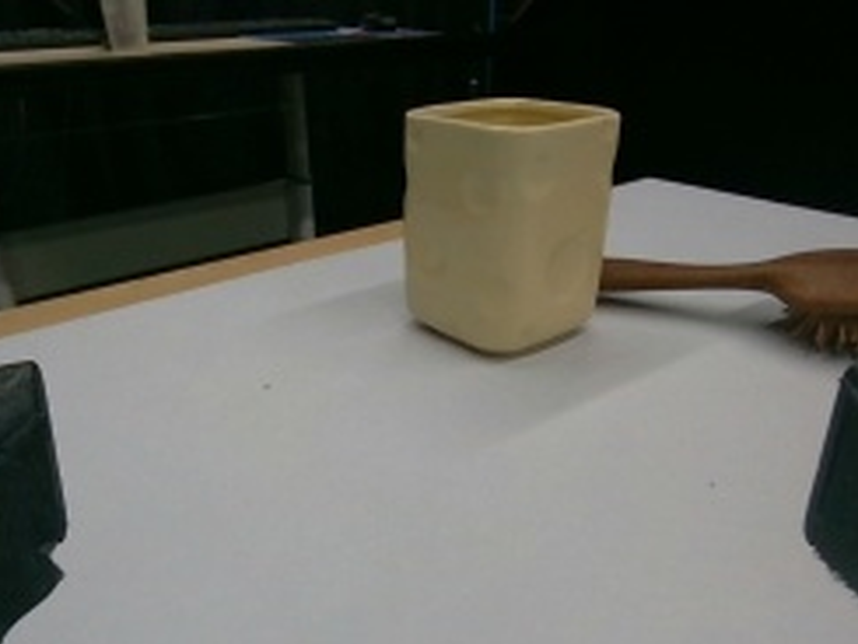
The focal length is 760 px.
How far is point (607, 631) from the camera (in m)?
0.22
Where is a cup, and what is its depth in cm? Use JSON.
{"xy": [509, 155], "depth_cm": 32.6}
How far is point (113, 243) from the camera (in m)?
1.73
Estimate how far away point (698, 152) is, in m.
1.03
